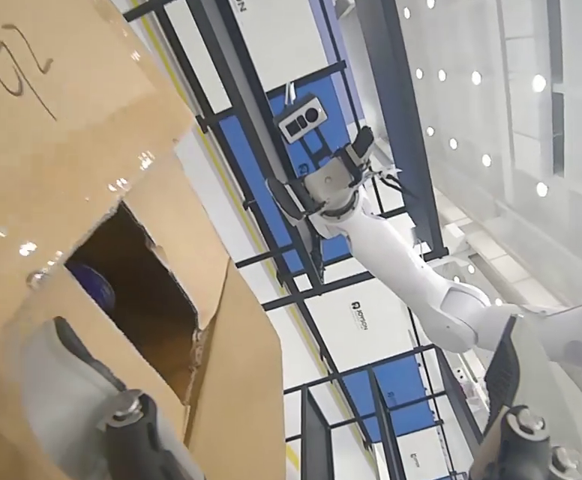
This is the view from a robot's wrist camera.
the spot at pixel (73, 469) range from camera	2.9 inches
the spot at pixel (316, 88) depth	112.3 inches
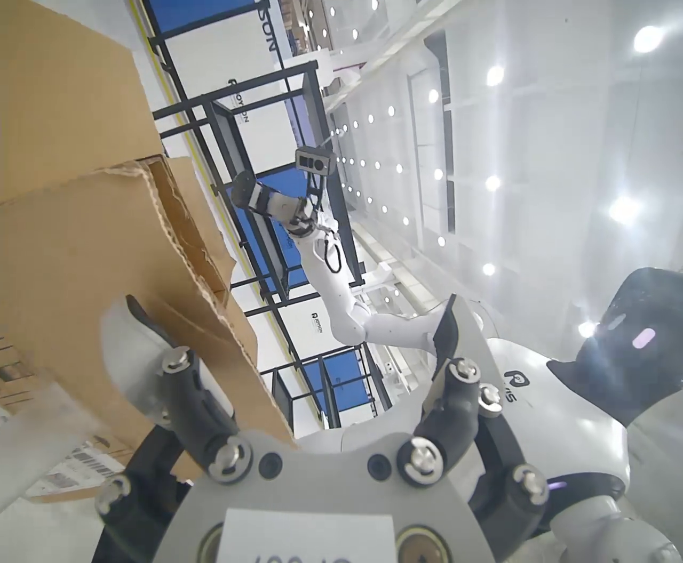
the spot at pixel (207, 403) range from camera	2.8 inches
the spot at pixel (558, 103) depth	117.6 inches
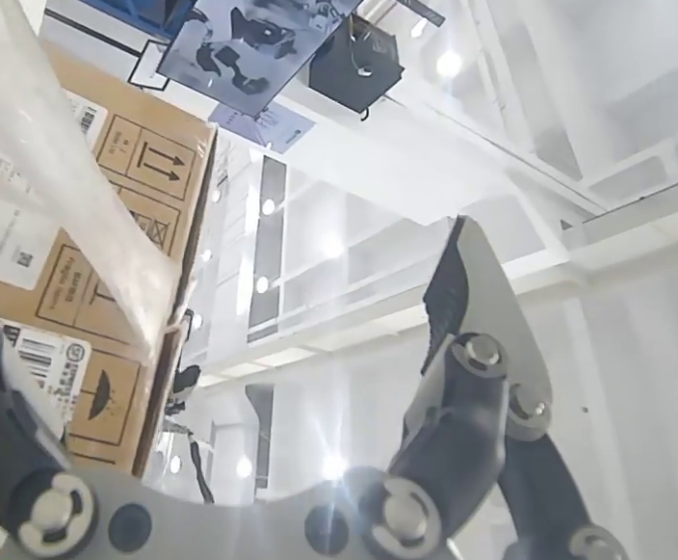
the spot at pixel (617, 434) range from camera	185.6 inches
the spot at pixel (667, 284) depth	172.2 inches
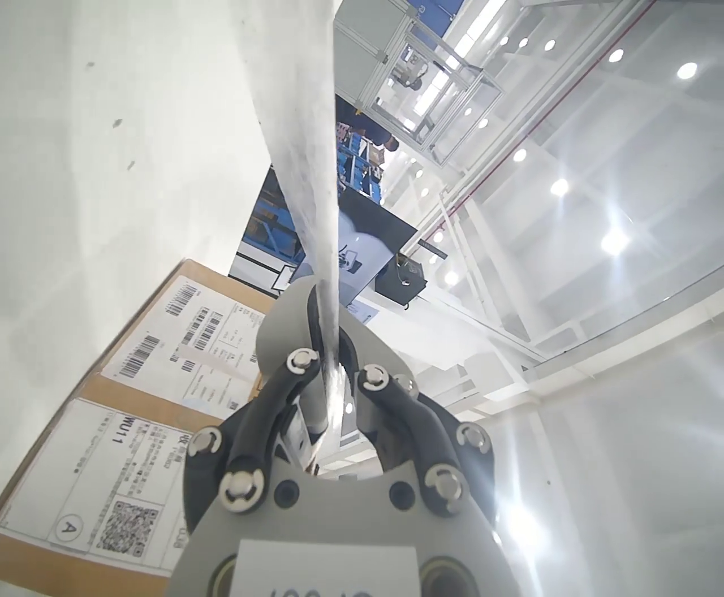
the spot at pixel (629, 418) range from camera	122.8 inches
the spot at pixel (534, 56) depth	157.9 inches
